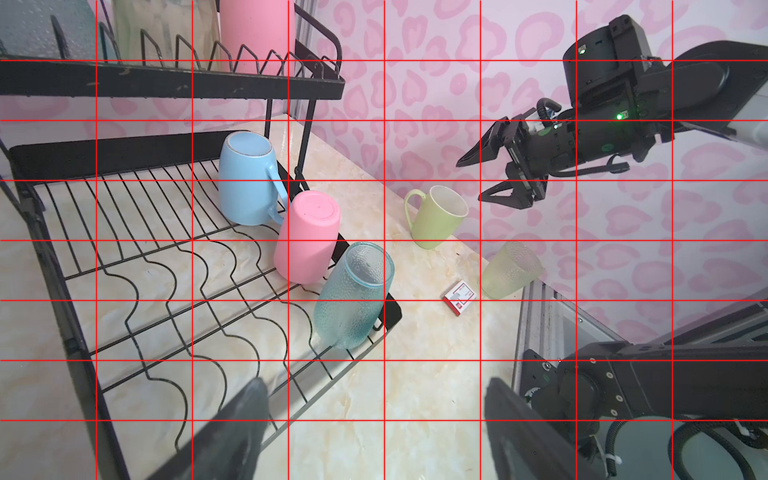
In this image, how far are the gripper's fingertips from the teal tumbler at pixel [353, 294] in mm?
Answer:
It's 186 millimetres.
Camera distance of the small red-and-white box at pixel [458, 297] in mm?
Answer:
That's 489 millimetres.
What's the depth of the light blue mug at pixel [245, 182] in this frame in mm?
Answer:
Estimated at 355 millimetres.
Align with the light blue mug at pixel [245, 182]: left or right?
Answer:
Left, I think.
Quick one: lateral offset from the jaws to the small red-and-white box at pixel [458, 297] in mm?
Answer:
Just about 152 millimetres to the right.
